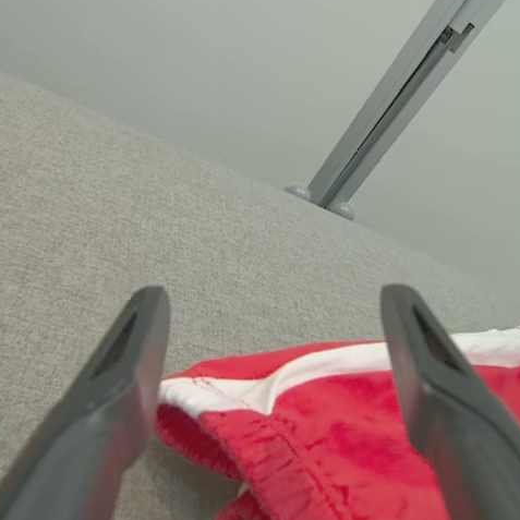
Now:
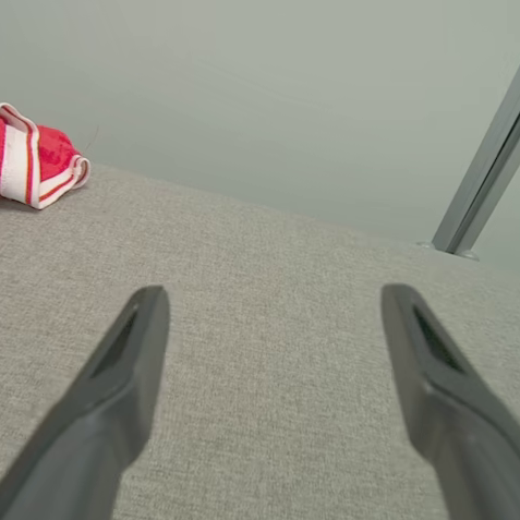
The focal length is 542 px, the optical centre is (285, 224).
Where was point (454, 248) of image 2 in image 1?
[329, 198]
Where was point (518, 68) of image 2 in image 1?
[431, 6]
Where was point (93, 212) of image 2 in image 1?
out of view
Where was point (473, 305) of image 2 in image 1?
[340, 284]
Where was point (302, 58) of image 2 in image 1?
out of view
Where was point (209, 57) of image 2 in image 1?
out of view
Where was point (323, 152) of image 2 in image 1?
[195, 59]
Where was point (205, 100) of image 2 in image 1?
out of view
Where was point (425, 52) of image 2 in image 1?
out of view
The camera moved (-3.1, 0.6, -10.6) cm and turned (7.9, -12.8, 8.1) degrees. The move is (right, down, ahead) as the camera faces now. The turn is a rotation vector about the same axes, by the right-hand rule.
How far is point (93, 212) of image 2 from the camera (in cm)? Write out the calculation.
Same point in image 1: out of view, so can't triangulate
Estimated depth ≈ 35.3 cm
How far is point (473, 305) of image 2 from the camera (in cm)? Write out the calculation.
Same point in image 1: (340, 284)
Lens distortion: small
With the camera's turn undone = (340, 284) rotated by (-7.9, 12.8, -8.1) degrees = (485, 348)
Parallax in y = 348 - 305 = 43 px
Pixels from centre = 348 - 224 = 124 px
Depth = (focal length × move down - pixels from centre × move ahead) / parallax = (542 × 0.6 - 124 × (-10.6)) / 43 = (325.2 - (-1314.4)) / 43 = 1639.6 / 43 = 38.1 cm
